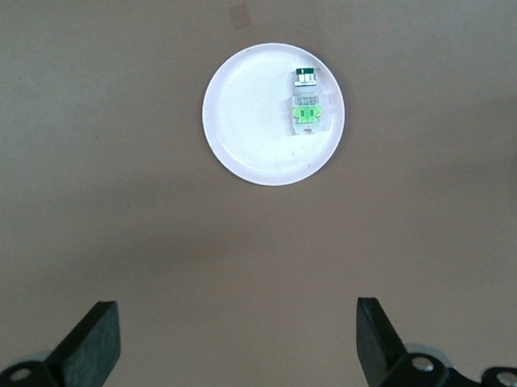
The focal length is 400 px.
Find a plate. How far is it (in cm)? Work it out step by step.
Pixel: (247, 104)
Edge pixels: (202, 114), (344, 114)
Span in pixels = 344 − 202 = 142 px
Real span ≈ 18.7 cm
Depth = focal length × real span / span in pixels = 400 × 18.7 / 142 = 52.7 cm
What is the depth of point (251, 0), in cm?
52.1
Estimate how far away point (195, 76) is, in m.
0.54
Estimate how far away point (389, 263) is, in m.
0.57
